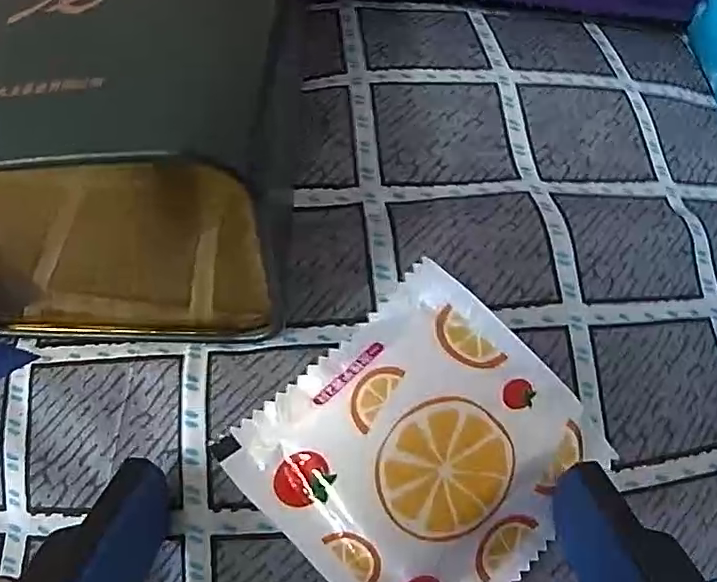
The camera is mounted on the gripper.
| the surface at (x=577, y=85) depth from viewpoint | 6.8 inches. |
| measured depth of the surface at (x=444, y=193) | 5.9 inches. |
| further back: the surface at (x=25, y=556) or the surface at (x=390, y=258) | The surface at (x=390, y=258). |
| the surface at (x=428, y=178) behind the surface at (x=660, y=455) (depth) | 1.2 inches. |
